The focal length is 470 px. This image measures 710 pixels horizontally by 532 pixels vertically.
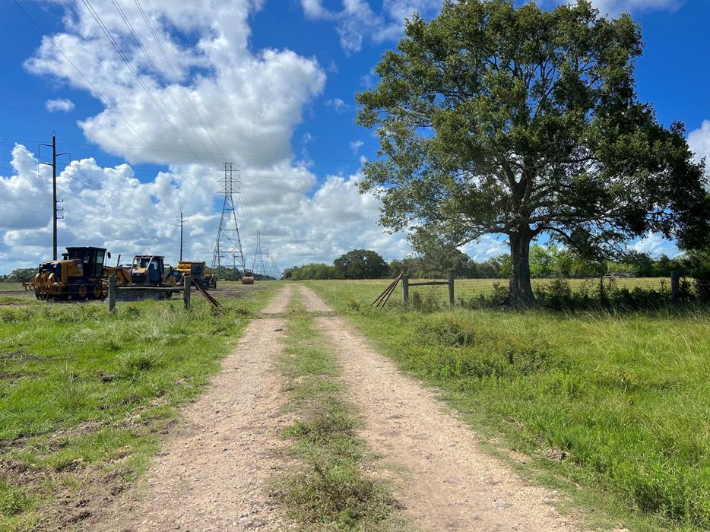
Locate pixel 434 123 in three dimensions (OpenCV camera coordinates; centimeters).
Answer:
(293, -524, 1701)

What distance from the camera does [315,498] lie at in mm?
3788

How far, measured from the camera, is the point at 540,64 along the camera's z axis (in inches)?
674

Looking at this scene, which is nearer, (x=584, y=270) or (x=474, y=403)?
(x=474, y=403)

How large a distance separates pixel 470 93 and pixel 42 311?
1841 cm

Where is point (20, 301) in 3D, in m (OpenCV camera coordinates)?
(-19.03, 2.01, 27.17)

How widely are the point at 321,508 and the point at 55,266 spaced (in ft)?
94.5

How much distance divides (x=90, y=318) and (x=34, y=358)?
6.63 metres

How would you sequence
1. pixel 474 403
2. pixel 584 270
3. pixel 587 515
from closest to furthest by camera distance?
pixel 587 515 < pixel 474 403 < pixel 584 270

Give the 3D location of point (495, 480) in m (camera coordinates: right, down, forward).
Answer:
(1.27, 1.95, 4.25)

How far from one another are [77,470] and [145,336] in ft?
25.0

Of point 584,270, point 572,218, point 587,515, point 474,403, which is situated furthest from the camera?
point 584,270

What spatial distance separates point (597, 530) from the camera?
3.41m

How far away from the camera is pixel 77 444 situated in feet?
17.4

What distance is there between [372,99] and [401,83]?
1526 mm

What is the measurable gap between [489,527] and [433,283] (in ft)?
55.0

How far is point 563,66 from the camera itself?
16.0 meters

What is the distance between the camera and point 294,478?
422cm

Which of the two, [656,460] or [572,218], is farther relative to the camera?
[572,218]

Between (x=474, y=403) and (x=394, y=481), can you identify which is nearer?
(x=394, y=481)

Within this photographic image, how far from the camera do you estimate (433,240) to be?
19.2m

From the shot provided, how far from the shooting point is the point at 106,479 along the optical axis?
4.41 m

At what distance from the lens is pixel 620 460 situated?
4381 mm
